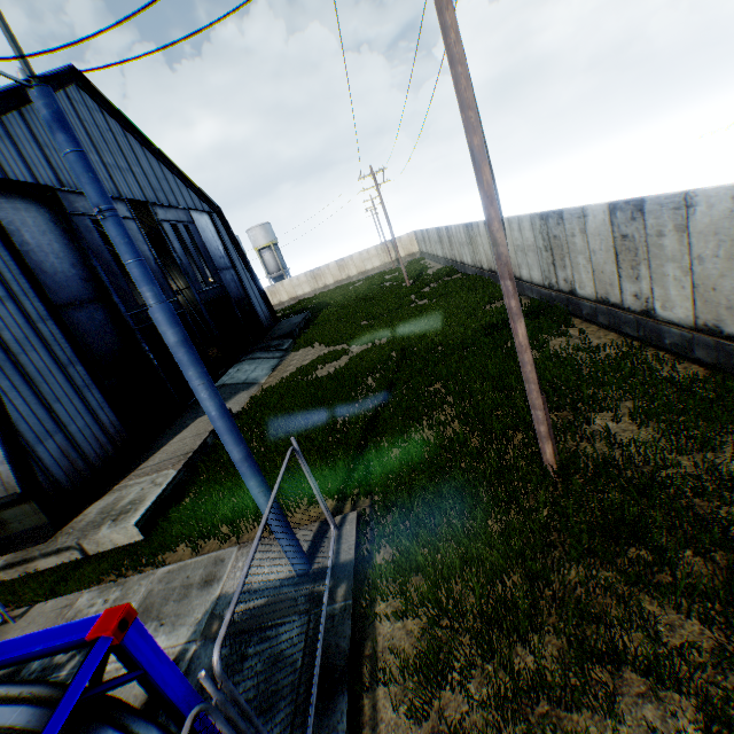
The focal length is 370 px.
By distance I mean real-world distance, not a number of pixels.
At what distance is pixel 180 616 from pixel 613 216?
1316cm

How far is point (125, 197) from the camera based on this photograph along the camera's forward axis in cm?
1891

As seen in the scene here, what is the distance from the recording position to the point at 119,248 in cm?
473

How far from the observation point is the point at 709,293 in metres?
7.38

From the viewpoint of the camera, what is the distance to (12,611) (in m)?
8.62

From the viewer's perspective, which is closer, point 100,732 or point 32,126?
point 100,732

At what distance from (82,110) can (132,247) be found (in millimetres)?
20667

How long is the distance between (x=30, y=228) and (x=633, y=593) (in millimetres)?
20038

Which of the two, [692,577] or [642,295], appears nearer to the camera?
[692,577]

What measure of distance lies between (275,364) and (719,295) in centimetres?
2045

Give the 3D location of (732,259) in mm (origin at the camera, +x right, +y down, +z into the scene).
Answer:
(6637, -1948, 6668)

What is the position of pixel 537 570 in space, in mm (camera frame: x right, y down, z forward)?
(2367, 2830, 5102)

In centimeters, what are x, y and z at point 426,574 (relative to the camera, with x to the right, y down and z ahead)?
(90, 314, 556)

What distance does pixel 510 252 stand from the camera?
17.4 meters

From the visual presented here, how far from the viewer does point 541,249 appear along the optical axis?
46.2 feet

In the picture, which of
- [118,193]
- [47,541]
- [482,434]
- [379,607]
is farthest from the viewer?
[118,193]

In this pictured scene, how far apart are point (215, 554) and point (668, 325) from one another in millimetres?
11676

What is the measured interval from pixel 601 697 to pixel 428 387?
29.3 feet

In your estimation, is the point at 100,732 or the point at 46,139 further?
the point at 46,139

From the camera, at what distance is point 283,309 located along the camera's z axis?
51.1 meters

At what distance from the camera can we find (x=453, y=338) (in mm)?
14633

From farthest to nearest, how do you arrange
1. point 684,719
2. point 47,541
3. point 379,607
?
point 47,541 → point 379,607 → point 684,719

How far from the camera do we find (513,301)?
5.66 m
